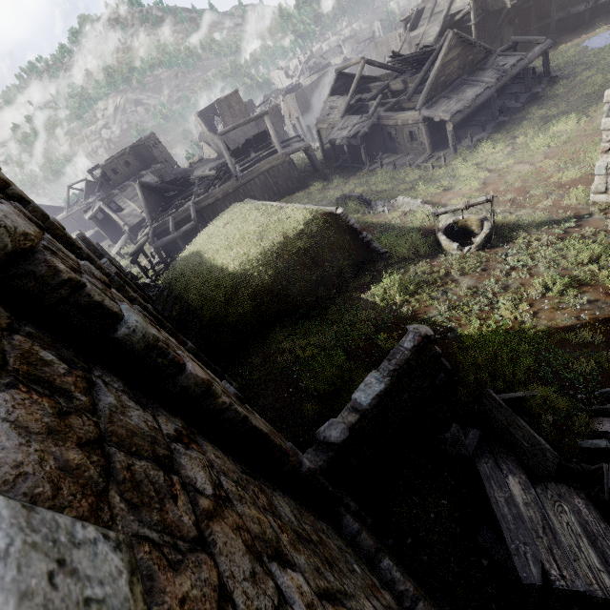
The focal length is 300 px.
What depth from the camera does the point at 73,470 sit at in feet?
3.50

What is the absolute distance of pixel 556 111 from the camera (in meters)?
20.2

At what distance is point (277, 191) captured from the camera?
2803 cm

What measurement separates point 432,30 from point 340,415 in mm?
41994

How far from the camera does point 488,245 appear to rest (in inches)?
480

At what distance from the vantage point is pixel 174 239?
26625mm

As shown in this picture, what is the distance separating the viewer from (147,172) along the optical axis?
132 feet

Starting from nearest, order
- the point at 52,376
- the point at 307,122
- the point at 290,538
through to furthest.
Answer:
the point at 52,376, the point at 290,538, the point at 307,122

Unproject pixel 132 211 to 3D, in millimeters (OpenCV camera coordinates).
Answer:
(-21287, -11553, 37531)

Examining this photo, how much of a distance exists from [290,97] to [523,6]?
37041mm

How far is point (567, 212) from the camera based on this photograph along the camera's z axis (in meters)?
12.3

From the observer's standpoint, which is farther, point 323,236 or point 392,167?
point 392,167

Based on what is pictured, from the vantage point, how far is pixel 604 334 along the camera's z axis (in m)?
7.52

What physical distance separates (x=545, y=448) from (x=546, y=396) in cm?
168

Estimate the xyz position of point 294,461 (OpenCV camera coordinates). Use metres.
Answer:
(-0.14, 2.00, 3.90)

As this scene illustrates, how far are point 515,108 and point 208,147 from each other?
62283 mm

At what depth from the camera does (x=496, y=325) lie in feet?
26.8

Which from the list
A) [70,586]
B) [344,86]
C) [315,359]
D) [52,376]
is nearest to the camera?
[70,586]

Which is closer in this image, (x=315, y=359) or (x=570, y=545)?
(x=570, y=545)

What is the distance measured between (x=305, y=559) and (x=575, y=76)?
110ft

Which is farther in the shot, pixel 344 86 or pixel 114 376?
pixel 344 86

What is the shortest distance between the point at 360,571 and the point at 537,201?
16360mm

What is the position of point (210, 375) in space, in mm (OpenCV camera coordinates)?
(-1168, 863, 3758)
